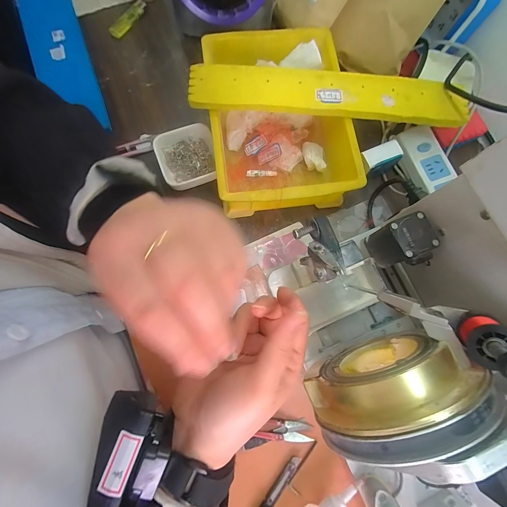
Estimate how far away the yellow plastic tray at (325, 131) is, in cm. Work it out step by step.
Opposite edges: (274, 30), (295, 207)
True size ~ 24.9 cm
Size in pixels = sqrt((295 - 274)**2 + (207 - 30)**2) = 178 px
Focal length ~ 260 px
Depth = focal length * true size / size in pixels = 260 * 24.9 / 178 = 36.4 cm
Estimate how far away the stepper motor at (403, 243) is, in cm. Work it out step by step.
Opposite edges: (371, 257), (439, 230)
True size ~ 8.1 cm
Size in pixels = sqrt((439 - 371)**2 + (257 - 230)**2) = 73 px
Depth = focal length * true size / size in pixels = 260 * 8.1 / 73 = 28.8 cm
